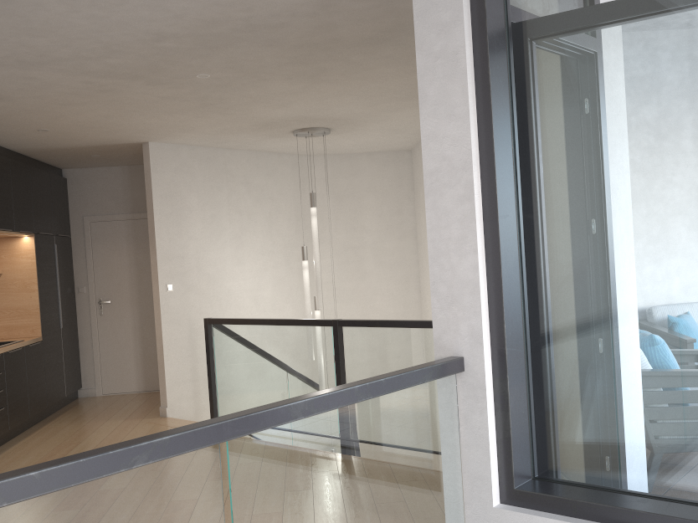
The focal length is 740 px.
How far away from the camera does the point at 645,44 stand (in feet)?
7.31

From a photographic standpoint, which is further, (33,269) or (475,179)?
(33,269)

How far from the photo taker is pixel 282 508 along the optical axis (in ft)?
6.17

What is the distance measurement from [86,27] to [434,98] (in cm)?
212

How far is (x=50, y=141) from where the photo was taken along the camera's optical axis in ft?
22.7

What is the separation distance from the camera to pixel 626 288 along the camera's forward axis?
7.54ft

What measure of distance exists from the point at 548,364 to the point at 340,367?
122 inches

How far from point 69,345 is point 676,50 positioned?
763 cm

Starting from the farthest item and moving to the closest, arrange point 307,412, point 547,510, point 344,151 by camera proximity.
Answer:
1. point 344,151
2. point 547,510
3. point 307,412

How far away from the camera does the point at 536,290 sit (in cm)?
250

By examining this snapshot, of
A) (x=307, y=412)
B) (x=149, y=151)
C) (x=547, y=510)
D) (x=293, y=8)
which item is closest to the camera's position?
(x=307, y=412)

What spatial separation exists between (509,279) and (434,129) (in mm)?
570

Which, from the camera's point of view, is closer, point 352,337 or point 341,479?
point 341,479

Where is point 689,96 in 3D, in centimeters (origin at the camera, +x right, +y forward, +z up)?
(99, 215, 48)

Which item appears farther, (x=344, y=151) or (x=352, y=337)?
(x=344, y=151)

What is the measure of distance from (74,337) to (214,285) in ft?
6.81

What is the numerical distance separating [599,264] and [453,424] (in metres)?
0.71

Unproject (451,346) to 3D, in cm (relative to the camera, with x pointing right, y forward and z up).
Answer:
(35, 253, -29)

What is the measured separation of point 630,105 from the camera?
2.27 metres

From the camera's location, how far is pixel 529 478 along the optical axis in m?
2.52

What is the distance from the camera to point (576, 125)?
2383 mm

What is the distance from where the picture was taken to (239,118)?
6.37m

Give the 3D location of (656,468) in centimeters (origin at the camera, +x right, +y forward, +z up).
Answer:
(94, 226, -63)
